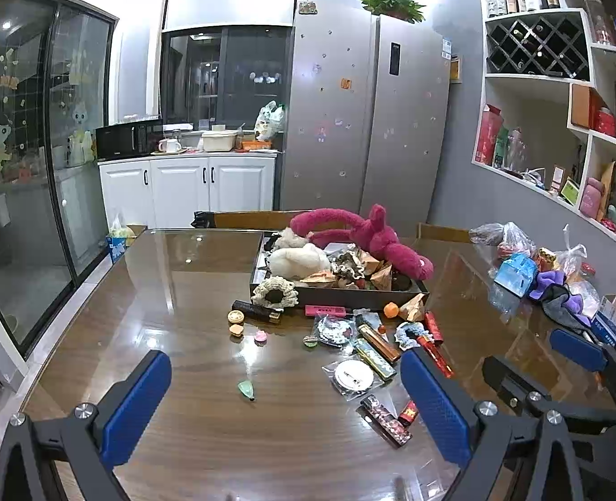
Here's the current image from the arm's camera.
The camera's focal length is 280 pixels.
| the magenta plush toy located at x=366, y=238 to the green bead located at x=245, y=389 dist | 35 cm |
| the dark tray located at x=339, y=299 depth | 45 cm |
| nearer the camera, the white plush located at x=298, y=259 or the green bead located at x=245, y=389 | the green bead |
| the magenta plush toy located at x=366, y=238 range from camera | 53 cm |
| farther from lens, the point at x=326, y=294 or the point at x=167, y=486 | the point at x=326, y=294 |
